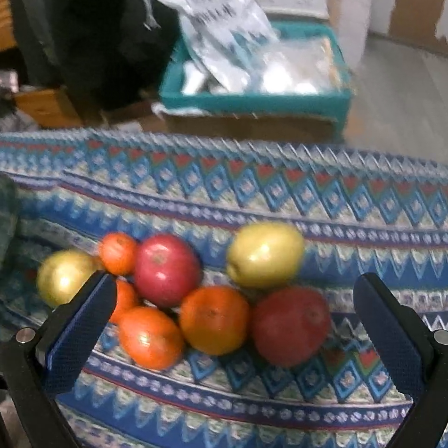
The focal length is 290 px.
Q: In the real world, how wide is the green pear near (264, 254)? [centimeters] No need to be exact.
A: 7 centimeters
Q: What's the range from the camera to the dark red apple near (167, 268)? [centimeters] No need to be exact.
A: 26 centimeters
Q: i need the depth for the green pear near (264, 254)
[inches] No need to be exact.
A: 10 inches
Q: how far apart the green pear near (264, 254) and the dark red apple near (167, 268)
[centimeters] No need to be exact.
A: 9 centimeters
